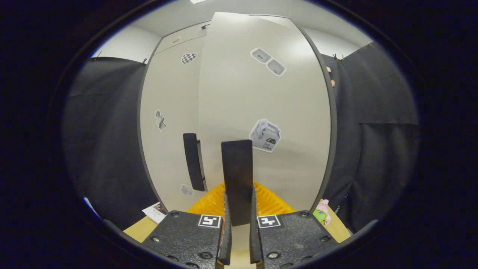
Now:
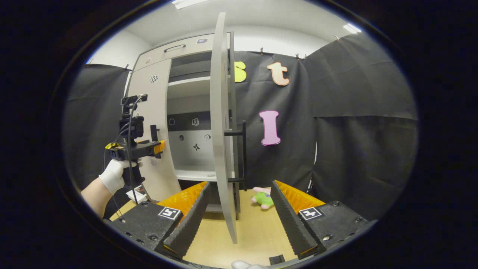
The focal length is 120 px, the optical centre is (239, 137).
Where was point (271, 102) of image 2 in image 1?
hidden
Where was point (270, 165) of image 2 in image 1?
hidden
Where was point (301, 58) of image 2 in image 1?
[339, 59]
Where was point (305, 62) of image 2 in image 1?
[344, 63]
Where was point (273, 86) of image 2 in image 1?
hidden
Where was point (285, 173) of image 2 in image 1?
[328, 182]
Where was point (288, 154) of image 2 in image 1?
[333, 163]
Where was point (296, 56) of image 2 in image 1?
[334, 56]
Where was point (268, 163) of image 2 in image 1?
hidden
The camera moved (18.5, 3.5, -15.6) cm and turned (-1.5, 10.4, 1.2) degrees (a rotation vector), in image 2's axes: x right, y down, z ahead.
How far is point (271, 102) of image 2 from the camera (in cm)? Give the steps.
Same point in image 1: hidden, so can't triangulate
Estimated depth ≈ 93.2 cm
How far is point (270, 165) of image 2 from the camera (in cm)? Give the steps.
Same point in image 1: hidden, so can't triangulate
Estimated depth ≈ 101.1 cm
